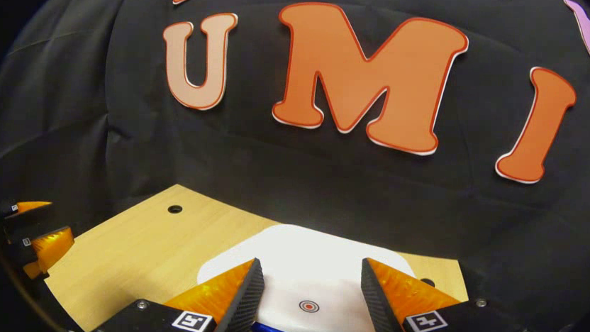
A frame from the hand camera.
Of pixel column 471, row 283 and pixel column 494, row 177, which has the smaller depth? pixel column 494, row 177
Of pixel column 385, row 301 and pixel column 352, row 52, which has the smaller depth? pixel column 385, row 301
Of pixel column 357, row 88 and pixel column 410, row 302, which has the smaller depth? pixel column 410, row 302
Tell me the distance between the camera and pixel column 449, row 16. No need to be exact. approximately 0.23 m
What's the spatial distance between pixel column 449, row 16 and pixel column 494, row 177? No need to be exact. approximately 0.38 m
Not the pixel distance, the real one: how far is pixel column 357, row 88 from pixel column 385, row 301? No need to be exact. approximately 0.38 m
